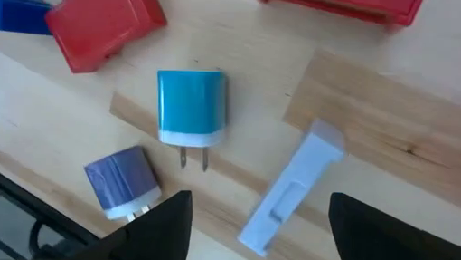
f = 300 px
For alignment with the white block at column 321, row 149, is a left correction of the hand required? -> No.
Horizontal and vertical move so the jaws point at the red block at column 102, row 17? [inches] Number only. Positive means left and down. -> +3.1, -2.7
How far do you have to raise or lower the gripper, in its own frame, to point straight at the white block at column 321, row 149? [inches] Number only. Count down as positive. -> -0.7
What's the camera depth reading for the red block at column 102, row 17? [inches] Number only. -> 5.8
In the direction the gripper is pointing, how far off is the white block at column 321, row 149? [inches] Number only. -> 0.4
